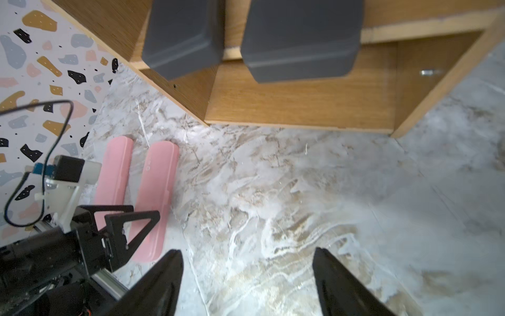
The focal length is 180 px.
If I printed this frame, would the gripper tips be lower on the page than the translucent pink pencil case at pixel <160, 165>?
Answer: Yes.
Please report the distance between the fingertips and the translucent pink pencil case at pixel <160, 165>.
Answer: Close to 322 mm.
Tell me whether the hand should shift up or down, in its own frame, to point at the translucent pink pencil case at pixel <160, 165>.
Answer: Shift down.
